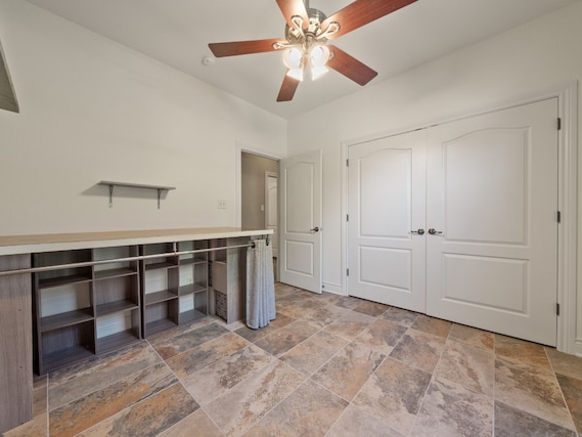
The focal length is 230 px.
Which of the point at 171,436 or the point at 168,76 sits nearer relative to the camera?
the point at 171,436

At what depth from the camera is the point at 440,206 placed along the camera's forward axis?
97.4 inches

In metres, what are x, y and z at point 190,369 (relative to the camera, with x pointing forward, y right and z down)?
(1.62, -0.72, 1.08)

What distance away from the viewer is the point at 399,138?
2.72m

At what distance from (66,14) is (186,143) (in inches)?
50.4

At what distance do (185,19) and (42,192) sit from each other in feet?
5.91

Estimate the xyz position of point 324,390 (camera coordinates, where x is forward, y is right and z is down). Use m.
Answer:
(1.46, 0.21, 1.08)

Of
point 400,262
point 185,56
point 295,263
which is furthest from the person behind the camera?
point 295,263

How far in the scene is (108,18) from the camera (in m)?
1.85

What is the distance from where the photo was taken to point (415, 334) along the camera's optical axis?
220cm

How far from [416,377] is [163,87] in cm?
341

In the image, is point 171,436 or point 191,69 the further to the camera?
point 191,69

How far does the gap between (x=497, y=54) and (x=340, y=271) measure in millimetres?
2720

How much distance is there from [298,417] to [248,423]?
270 mm

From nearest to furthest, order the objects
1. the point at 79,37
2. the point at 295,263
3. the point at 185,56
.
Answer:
the point at 79,37
the point at 185,56
the point at 295,263

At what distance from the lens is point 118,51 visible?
6.92ft

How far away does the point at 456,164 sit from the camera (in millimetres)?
2379

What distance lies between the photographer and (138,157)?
87.0 inches

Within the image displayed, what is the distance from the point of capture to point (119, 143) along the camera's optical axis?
2091mm

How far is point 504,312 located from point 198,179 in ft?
11.0

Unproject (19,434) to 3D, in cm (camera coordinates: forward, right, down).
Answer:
(110, -136, 108)

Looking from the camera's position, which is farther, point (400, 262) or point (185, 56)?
point (400, 262)

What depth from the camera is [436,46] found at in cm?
227
